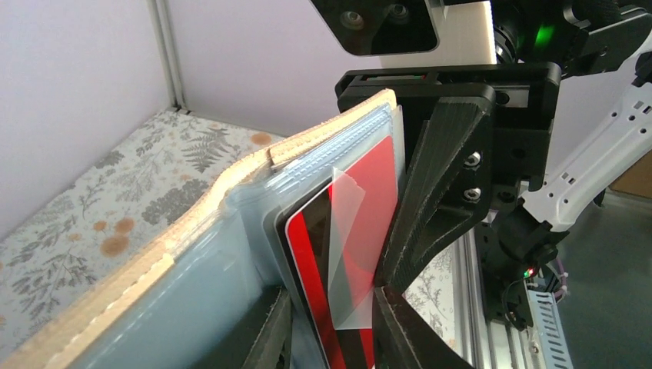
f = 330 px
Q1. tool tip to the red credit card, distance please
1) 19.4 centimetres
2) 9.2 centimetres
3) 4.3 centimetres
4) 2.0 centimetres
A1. 4

